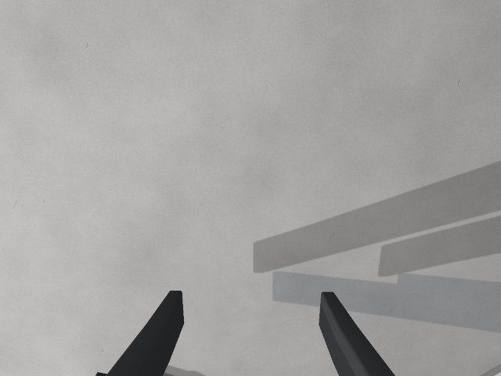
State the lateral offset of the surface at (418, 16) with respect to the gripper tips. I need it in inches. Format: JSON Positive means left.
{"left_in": -2.9}
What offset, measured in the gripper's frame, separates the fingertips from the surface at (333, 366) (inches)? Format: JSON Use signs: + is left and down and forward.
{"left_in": -2.0, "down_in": 2.4, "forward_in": 0.9}
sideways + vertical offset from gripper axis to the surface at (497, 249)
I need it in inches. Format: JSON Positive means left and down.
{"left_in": -5.2, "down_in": -0.8}
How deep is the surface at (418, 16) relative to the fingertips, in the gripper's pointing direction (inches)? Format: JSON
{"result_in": 0.9}
